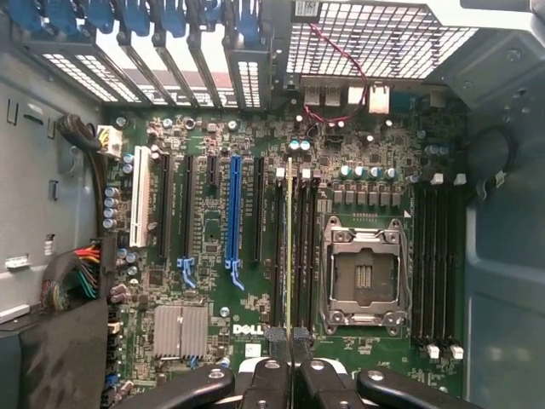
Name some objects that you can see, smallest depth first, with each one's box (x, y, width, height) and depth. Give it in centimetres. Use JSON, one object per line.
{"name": "black cable", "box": [43, 250, 39, 33], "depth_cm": 23.1}
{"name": "black cable", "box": [56, 114, 46, 38], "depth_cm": 23.8}
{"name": "black cable", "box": [468, 124, 50, 49], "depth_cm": 25.2}
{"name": "multicolored cable bundle", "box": [41, 245, 59, 66], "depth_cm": 25.6}
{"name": "white expansion slot", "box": [129, 147, 22, 100], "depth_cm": 28.4}
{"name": "blue expansion slot", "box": [225, 155, 19, 136], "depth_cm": 28.7}
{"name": "black memory slot", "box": [157, 154, 17, 105], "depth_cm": 29.0}
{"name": "black memory slot", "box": [181, 156, 13, 101], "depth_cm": 29.1}
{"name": "black memory slot", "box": [271, 181, 13, 145], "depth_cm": 29.4}
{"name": "black memory slot", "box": [252, 158, 12, 104], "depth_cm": 29.5}
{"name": "black memory slot", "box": [303, 179, 16, 156], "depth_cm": 29.7}
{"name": "black memory slot", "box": [422, 188, 15, 153], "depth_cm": 29.7}
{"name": "black memory slot", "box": [293, 180, 14, 146], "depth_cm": 29.8}
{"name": "green computer motherboard", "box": [109, 95, 356, 301], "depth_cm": 29.9}
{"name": "black memory slot", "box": [445, 187, 20, 153], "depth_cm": 29.9}
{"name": "black memory slot", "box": [411, 185, 14, 158], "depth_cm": 30.0}
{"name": "black memory slot", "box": [433, 186, 18, 157], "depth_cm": 30.0}
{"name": "red and black wire", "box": [304, 24, 65, 100], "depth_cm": 30.2}

